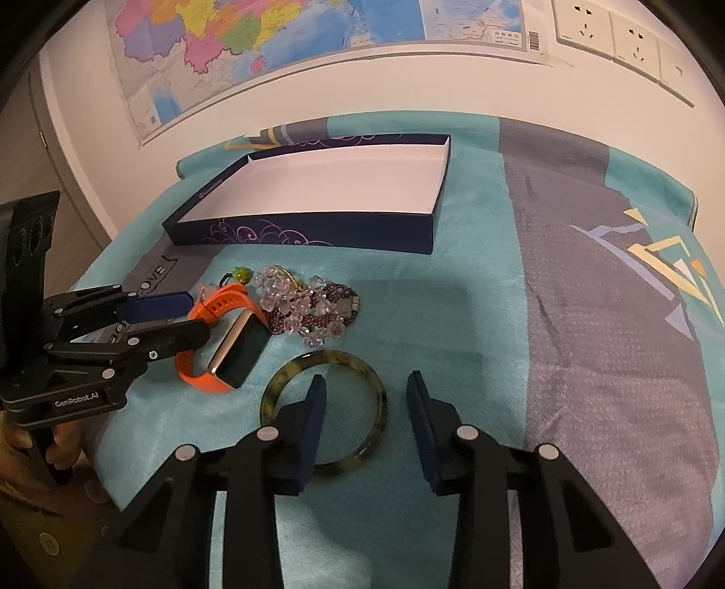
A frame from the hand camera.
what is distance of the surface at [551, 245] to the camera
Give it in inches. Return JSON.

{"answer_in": 6.7}

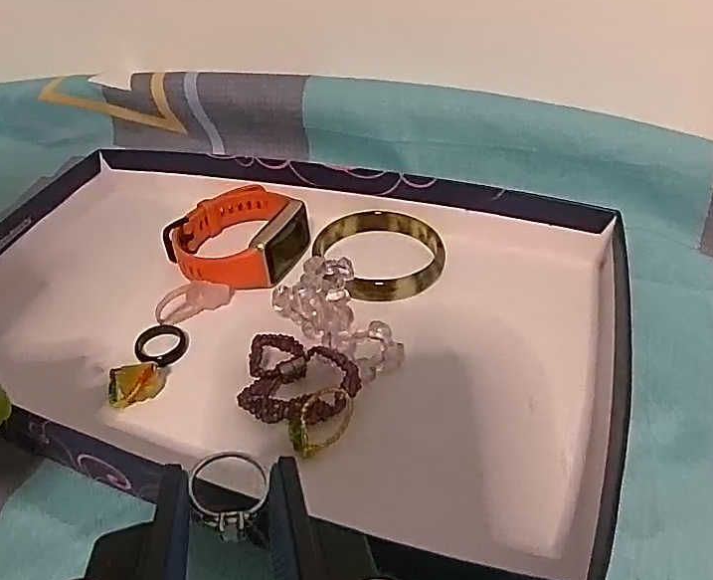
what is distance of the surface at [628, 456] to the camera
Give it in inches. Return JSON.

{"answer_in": 7.9}

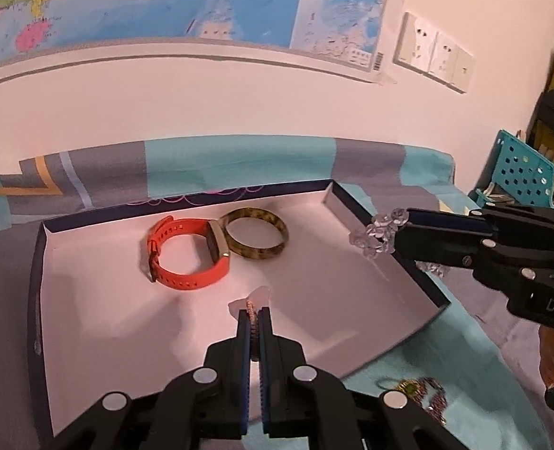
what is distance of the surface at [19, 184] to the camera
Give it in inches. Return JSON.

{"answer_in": 8.4}

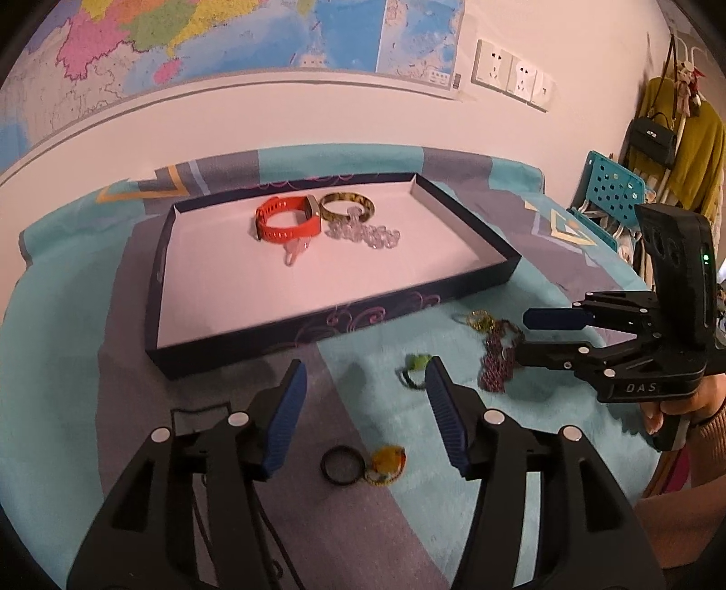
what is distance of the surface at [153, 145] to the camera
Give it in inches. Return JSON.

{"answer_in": 9.5}

